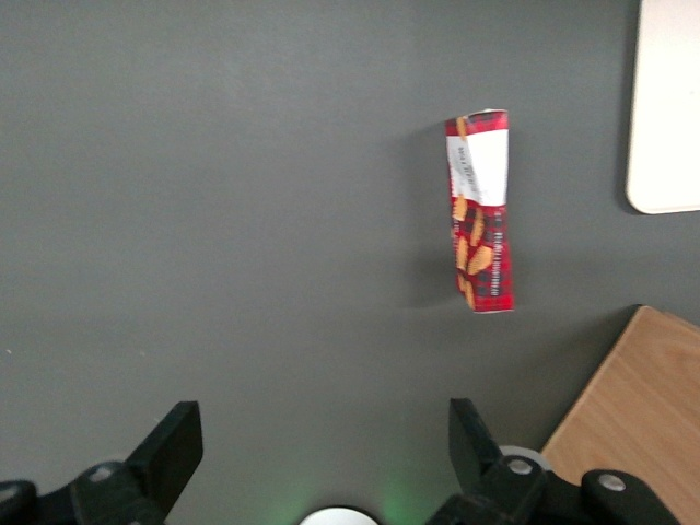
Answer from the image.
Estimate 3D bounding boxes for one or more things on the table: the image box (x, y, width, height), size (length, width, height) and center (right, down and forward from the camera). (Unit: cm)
red snack box: [446, 109, 68, 204]; [20.9, 5.1, 10.8]; [14.4, -5.7, 48.1] cm

